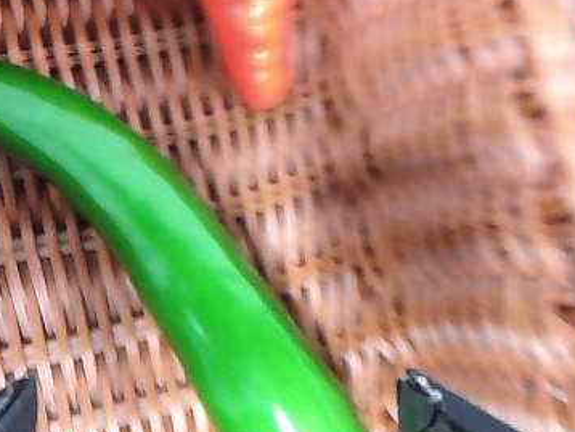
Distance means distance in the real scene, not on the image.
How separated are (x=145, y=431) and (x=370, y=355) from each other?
59mm

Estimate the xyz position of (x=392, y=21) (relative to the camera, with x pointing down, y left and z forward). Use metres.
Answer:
(-0.044, -0.023, 0.170)

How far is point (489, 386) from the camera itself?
0.166 m

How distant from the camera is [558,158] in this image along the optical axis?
5.78 inches

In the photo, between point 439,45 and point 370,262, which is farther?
point 370,262

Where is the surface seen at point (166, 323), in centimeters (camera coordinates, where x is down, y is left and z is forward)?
(2.3, 2.5, 15.1)

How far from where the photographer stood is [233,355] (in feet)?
0.483

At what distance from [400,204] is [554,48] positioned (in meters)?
0.048

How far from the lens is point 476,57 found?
0.513 ft

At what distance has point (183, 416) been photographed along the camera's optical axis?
173 mm

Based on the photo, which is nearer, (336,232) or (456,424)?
(456,424)

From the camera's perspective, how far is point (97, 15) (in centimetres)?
17.7

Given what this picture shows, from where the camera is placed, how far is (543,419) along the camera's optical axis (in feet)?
0.515

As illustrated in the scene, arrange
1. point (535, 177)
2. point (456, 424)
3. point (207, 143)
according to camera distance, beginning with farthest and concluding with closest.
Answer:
point (207, 143) > point (535, 177) > point (456, 424)

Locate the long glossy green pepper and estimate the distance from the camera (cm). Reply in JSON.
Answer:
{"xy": [163, 251], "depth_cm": 15.0}

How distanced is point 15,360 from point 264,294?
0.062 metres

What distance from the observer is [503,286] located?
0.159 meters

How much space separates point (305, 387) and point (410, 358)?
43mm
